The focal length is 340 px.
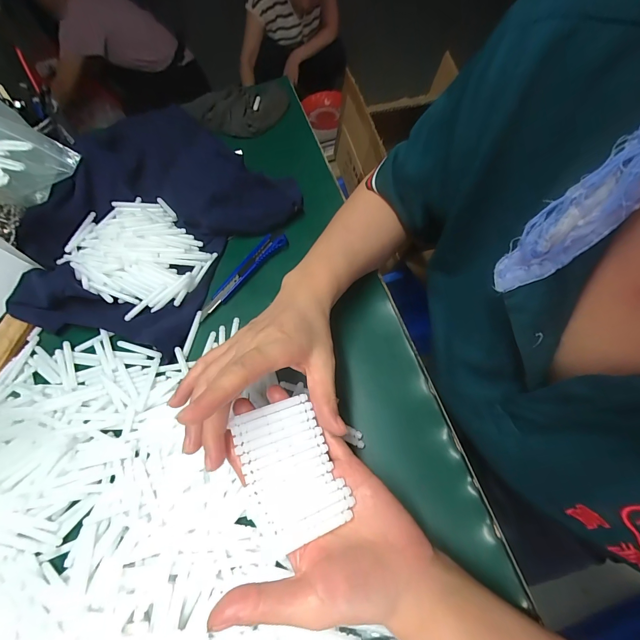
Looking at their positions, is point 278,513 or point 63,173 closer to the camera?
point 278,513

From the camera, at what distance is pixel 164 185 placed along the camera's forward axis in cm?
43.1

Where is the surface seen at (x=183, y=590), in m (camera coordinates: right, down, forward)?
(-0.098, 0.194, 0.242)

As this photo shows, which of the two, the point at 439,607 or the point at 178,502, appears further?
the point at 178,502

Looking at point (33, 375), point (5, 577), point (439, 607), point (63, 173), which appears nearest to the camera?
point (439, 607)

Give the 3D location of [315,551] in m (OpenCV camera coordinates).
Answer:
(-0.003, 0.135, 0.196)

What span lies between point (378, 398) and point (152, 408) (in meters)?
0.211

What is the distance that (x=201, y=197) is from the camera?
402 millimetres

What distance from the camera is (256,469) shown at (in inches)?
8.64

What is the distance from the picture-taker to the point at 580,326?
190mm

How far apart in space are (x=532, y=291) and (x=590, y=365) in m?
0.054

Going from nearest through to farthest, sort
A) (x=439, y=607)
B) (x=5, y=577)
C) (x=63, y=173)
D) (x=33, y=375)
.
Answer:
1. (x=439, y=607)
2. (x=5, y=577)
3. (x=33, y=375)
4. (x=63, y=173)

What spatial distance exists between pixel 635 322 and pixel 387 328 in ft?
0.643

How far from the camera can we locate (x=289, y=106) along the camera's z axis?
508 millimetres

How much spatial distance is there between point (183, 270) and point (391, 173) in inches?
9.95

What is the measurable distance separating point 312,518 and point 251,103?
0.566 m

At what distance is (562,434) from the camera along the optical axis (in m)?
0.212

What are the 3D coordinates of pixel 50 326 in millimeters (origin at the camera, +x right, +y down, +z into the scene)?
(-293, 7, 366)

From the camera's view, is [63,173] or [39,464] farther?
[63,173]

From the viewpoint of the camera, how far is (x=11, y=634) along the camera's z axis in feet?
0.780

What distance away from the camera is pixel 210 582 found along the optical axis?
0.243 metres

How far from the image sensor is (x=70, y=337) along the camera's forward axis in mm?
362

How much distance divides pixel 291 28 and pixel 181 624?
1683 mm
